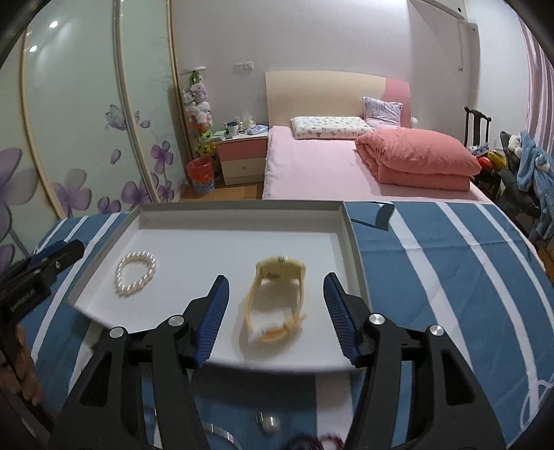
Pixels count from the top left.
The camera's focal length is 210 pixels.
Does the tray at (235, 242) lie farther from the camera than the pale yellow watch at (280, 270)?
yes
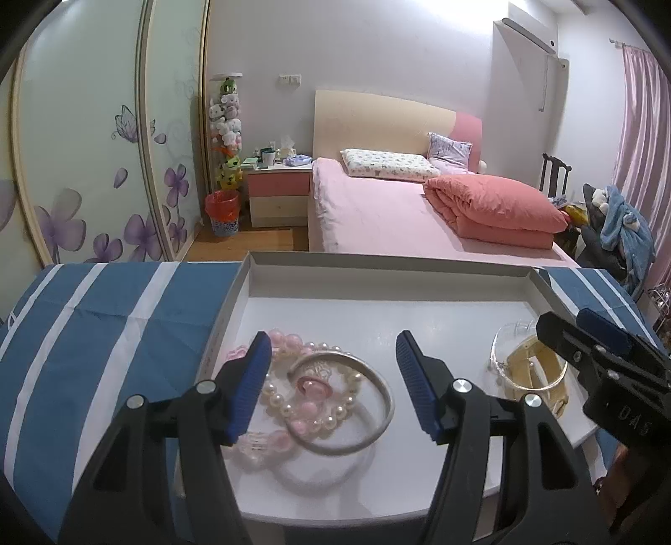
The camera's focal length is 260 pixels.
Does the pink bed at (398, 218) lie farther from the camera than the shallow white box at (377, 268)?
yes
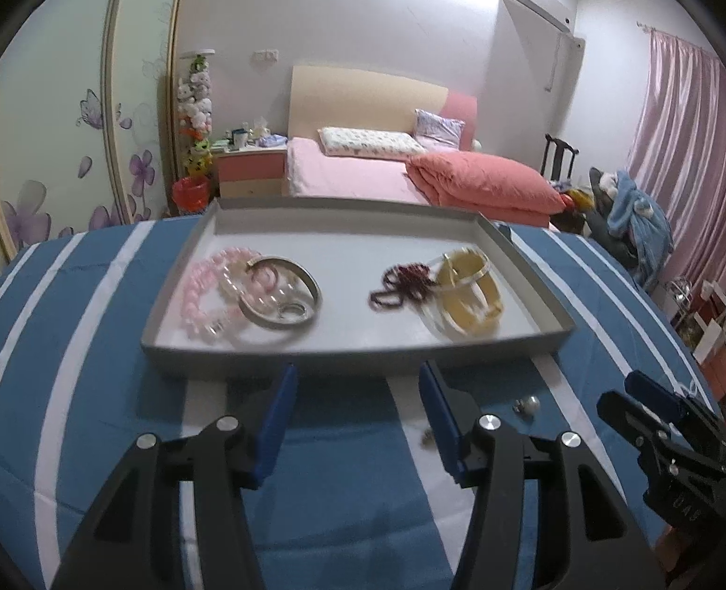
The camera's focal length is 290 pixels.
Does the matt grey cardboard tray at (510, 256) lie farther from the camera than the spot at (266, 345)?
yes
